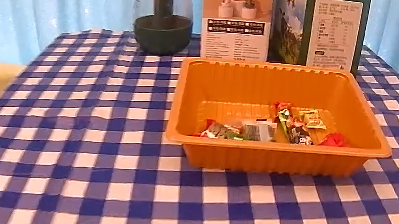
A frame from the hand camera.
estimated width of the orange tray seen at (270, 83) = 278 millimeters.
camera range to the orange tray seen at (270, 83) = 590 millimeters.
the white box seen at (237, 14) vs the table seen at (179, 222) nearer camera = The table.
